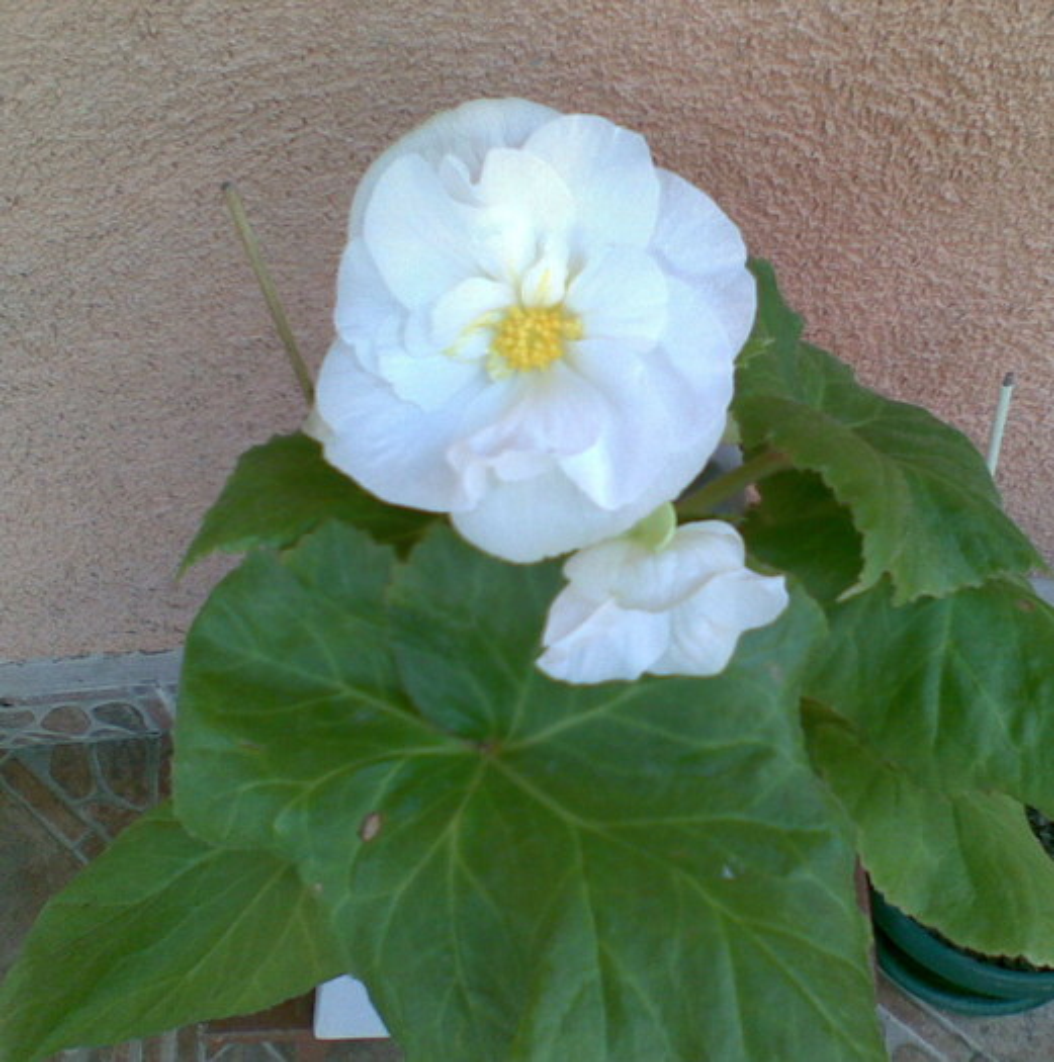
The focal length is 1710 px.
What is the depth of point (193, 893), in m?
0.56
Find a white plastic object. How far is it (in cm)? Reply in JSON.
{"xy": [346, 1012], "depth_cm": 72.8}
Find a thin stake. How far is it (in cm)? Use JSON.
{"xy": [268, 288], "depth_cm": 49.1}
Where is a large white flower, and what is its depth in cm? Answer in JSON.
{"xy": [533, 326], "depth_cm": 43.1}
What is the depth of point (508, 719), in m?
0.51
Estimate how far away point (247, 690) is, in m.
0.50
